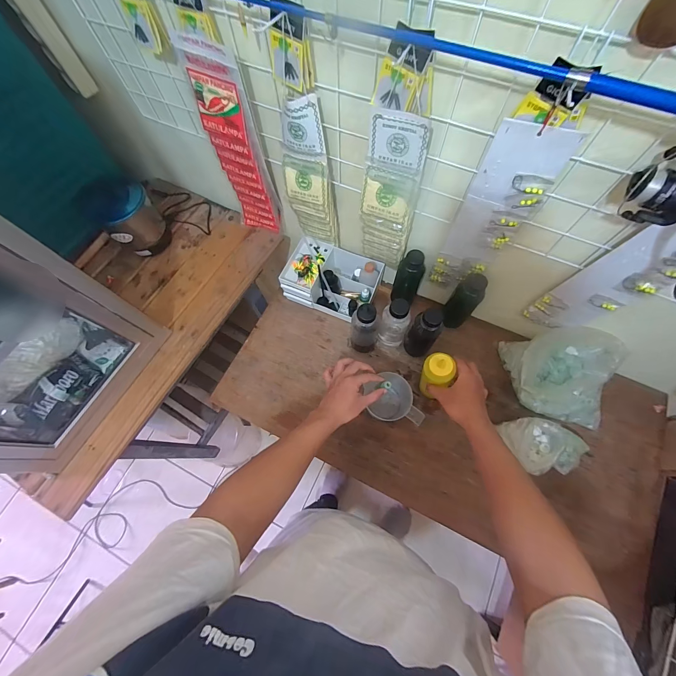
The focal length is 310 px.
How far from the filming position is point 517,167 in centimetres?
42.5

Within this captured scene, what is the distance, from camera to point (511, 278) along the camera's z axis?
2.274 feet

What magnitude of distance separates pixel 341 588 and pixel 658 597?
78.0cm

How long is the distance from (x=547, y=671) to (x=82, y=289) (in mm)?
748

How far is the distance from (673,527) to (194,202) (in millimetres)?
1387

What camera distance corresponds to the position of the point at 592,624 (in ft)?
0.933

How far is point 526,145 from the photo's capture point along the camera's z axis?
395 mm

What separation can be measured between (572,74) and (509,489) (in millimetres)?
465

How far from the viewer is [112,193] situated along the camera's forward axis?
872 millimetres

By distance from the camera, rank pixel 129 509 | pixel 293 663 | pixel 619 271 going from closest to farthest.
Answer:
pixel 293 663 → pixel 619 271 → pixel 129 509

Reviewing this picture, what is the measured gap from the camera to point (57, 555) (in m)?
1.239

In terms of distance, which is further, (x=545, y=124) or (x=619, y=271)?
(x=619, y=271)

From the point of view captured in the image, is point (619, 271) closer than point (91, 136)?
Yes

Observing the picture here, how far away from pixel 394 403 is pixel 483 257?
37.5 cm

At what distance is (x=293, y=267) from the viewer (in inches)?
31.15

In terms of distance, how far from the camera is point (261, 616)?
256mm

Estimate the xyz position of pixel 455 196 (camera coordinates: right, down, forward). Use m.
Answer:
(0.201, -0.241, 0.530)

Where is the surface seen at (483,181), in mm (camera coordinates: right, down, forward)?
(217, -232, 462)

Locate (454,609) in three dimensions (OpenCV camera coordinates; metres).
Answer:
(0.136, 0.316, 0.363)

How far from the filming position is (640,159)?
0.380 m

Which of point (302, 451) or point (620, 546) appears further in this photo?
point (620, 546)

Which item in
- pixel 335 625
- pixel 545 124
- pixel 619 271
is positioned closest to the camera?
pixel 335 625

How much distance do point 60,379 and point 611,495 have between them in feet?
3.706
